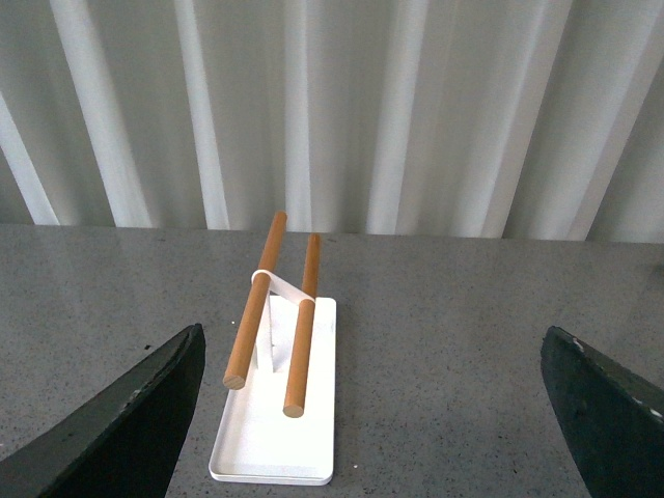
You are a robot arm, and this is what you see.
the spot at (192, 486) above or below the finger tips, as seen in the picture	Below
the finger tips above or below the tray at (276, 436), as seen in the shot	Above
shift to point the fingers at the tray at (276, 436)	Left: 2.3 in, down: 10.3 in
